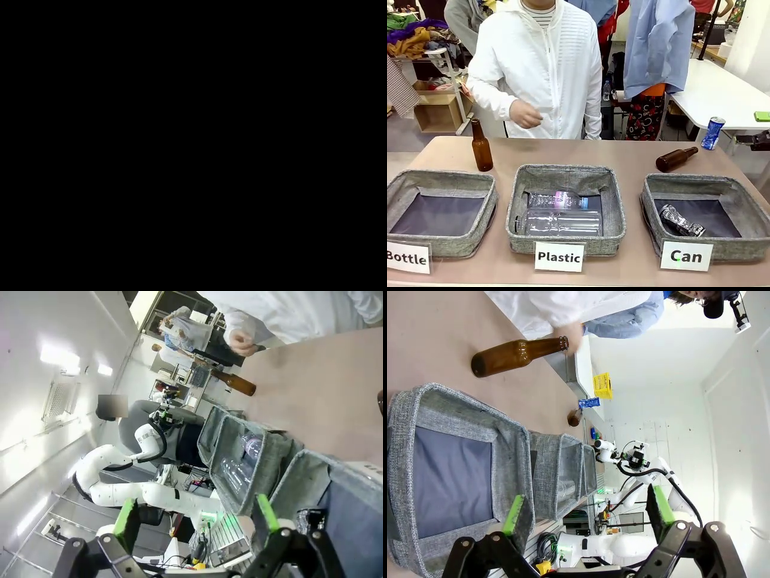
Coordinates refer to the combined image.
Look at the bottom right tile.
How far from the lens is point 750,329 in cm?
148.2

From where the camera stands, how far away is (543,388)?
74.9cm

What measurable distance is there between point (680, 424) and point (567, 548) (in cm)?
311.1

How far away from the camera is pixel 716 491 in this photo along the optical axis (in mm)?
3125

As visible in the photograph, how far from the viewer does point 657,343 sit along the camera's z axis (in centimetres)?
218.7

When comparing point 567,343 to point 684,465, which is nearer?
point 567,343

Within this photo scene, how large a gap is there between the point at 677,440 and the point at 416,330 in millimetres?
3708

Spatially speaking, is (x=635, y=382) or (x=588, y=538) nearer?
(x=588, y=538)

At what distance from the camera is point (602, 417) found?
2.984 meters

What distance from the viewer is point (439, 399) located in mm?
261

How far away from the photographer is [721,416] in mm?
2733

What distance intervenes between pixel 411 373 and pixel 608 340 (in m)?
2.298

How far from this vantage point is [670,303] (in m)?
1.514

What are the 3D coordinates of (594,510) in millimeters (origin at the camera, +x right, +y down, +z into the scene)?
(155, 712, 2055)

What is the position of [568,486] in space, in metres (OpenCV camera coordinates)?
(-0.032, 0.169, 0.737)

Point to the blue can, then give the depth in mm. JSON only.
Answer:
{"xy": [589, 403], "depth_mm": 1224}

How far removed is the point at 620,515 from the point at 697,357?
2.314 m

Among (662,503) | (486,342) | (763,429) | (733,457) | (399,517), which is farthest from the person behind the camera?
(733,457)
